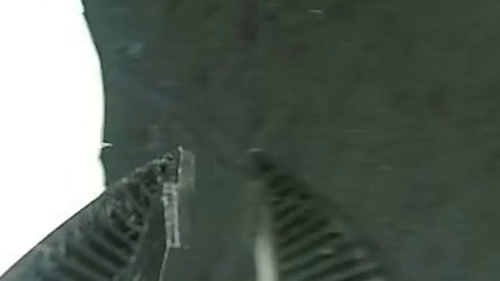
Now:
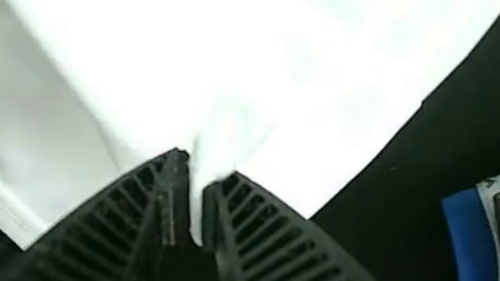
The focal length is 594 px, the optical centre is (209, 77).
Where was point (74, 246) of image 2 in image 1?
on the gripper
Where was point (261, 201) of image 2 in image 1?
on the gripper
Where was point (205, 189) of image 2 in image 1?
moved
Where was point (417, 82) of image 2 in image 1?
out of view
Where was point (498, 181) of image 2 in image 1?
out of view
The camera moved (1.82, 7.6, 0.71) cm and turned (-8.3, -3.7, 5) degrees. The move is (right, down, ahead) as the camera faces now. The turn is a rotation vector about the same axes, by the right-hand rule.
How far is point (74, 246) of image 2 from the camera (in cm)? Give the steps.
Match in image 1: it moves with the camera, so can't triangulate
Depth by eye ≈ 9.9 cm
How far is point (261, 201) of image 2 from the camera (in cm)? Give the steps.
Match in image 1: it moves with the camera, so can't triangulate
Depth by eye ≈ 11.6 cm
